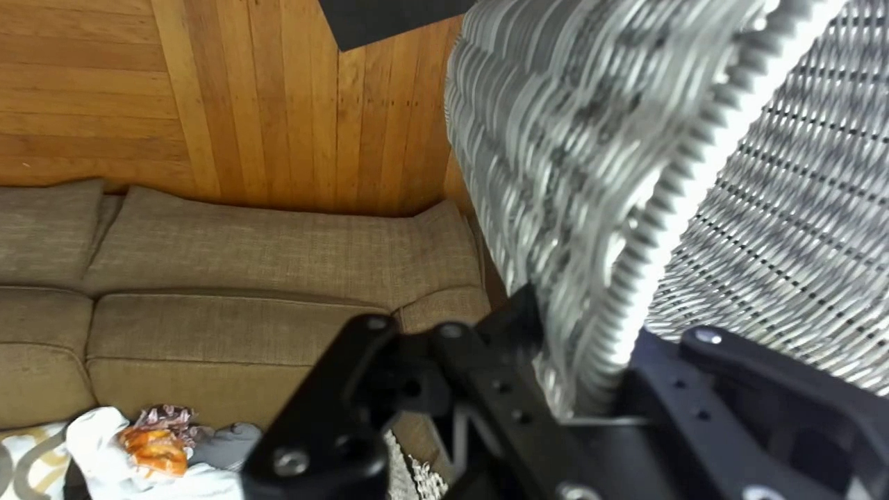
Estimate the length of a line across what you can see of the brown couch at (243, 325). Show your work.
Actual span ≈ 45.1 cm
Edges: (242, 208), (245, 420)
Span in pixels = sqrt((245 - 242)^2 + (420 - 208)^2) = 212 px
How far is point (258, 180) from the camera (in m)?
1.163
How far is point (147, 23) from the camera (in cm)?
92.6
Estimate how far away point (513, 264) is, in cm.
17.2
